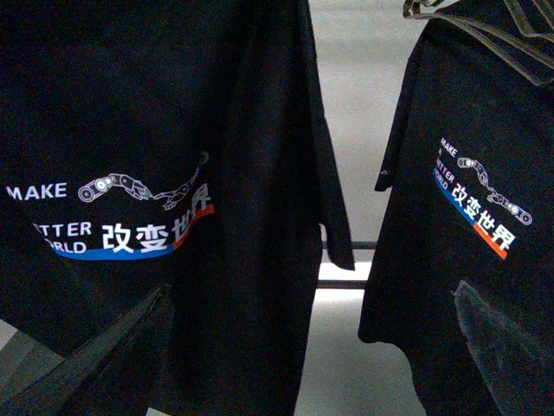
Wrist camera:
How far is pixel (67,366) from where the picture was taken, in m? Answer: around 0.069 m
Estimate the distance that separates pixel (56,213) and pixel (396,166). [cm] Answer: around 58.9 cm
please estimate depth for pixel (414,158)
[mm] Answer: around 634 mm
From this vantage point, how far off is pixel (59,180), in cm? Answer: around 31.5 cm
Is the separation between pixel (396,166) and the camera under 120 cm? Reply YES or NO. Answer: YES
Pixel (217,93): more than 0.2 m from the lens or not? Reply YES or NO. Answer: YES
